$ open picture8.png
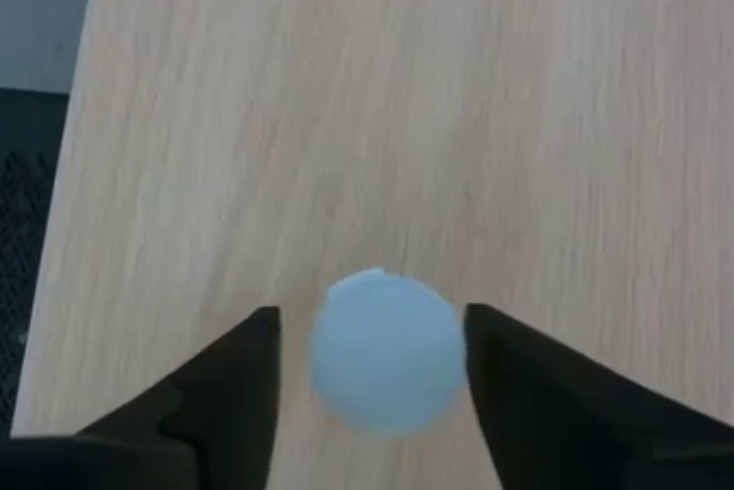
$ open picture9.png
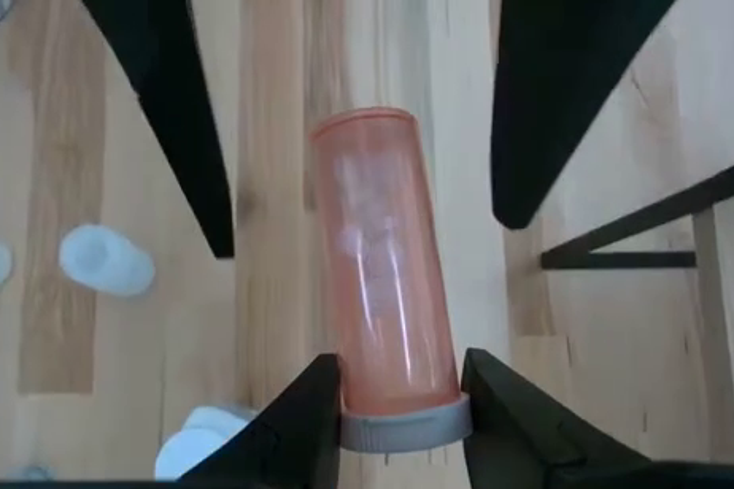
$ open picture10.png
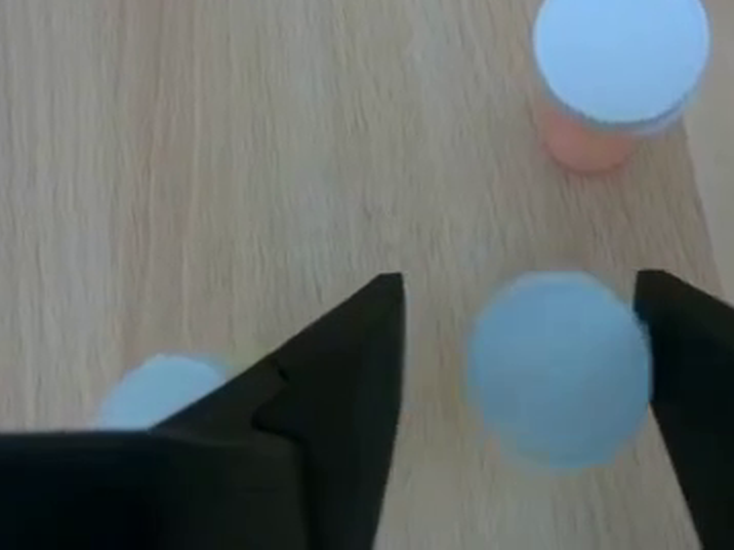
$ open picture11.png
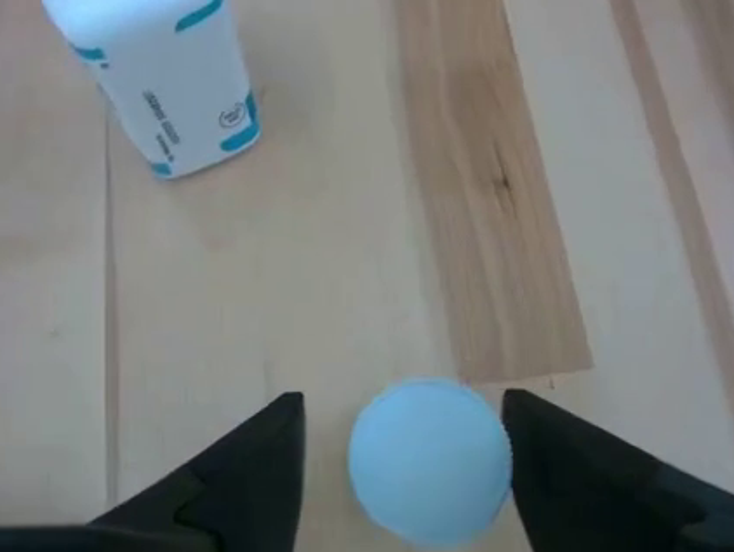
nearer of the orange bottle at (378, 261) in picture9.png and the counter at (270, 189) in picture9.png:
the orange bottle
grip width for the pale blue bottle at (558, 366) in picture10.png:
25 millimeters
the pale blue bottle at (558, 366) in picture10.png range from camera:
93 millimeters
